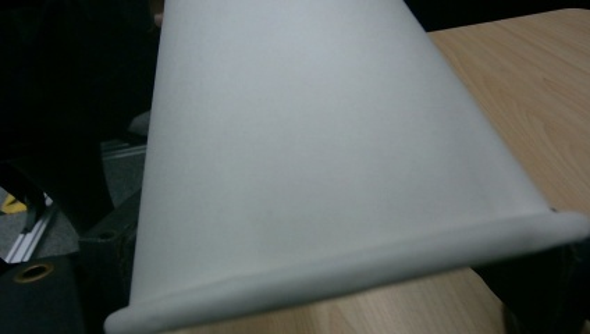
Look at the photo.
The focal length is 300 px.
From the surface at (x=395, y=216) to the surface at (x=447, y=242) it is 10 millimetres.
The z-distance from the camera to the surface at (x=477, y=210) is 57 millimetres.
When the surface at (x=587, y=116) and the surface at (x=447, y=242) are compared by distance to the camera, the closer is the surface at (x=447, y=242).
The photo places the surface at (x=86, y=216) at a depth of 420 millimetres.
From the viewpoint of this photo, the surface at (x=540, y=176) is 239 millimetres away.
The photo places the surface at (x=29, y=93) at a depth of 270 millimetres.
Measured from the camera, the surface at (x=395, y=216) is 55 millimetres away.
